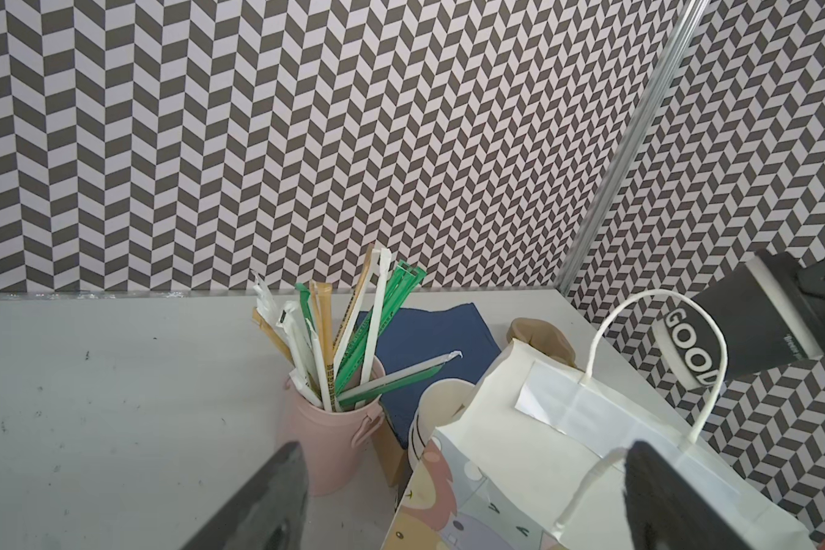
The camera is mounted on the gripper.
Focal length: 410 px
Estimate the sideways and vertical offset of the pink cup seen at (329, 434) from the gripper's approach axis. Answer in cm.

left by 11.1 / down by 25.9

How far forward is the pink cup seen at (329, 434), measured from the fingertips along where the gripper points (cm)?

20.2

